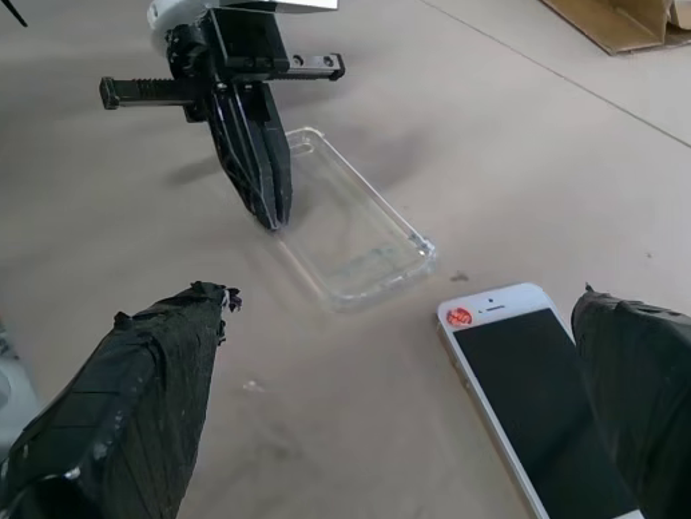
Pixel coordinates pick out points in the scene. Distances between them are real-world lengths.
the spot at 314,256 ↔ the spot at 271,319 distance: 4.1 cm
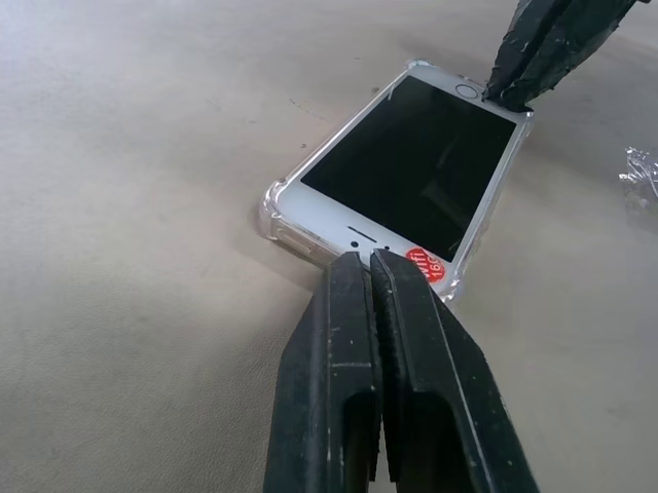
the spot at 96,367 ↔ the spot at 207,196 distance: 5.5 cm
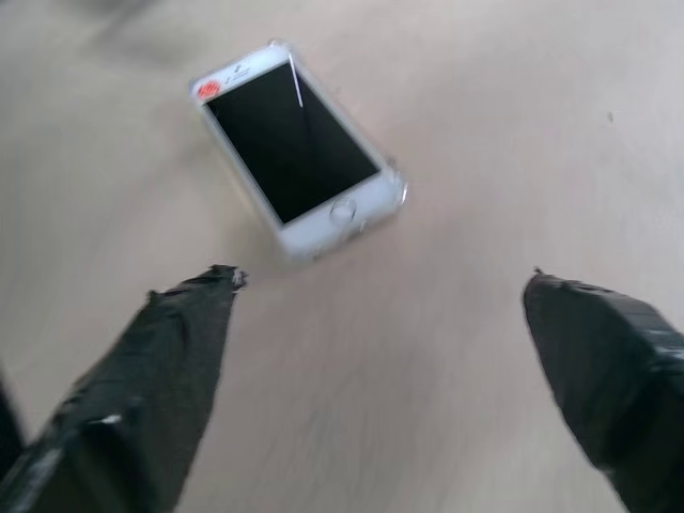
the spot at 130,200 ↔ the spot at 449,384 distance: 16.8 cm
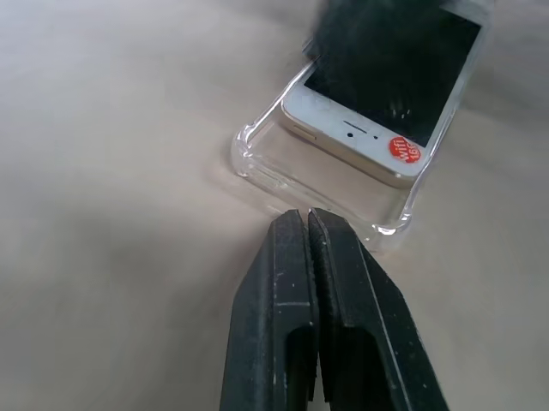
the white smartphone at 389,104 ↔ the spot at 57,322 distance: 12.7 cm
